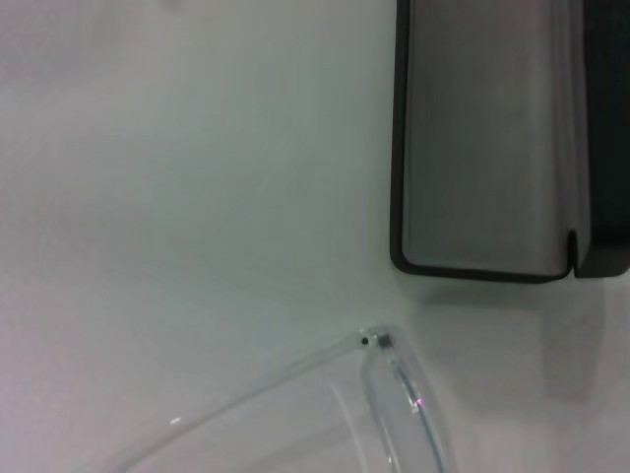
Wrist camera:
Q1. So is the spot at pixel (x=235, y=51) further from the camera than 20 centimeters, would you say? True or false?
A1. true

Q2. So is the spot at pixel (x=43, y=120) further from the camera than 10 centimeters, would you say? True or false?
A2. true

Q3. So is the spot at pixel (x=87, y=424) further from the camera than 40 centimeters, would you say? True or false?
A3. false

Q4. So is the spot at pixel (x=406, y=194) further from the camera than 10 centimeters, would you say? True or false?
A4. true

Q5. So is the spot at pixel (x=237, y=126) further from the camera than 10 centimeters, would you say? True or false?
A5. true

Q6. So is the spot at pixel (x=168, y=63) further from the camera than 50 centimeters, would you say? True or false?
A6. false

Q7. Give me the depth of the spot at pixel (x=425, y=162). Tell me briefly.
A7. About 24.7 centimeters.

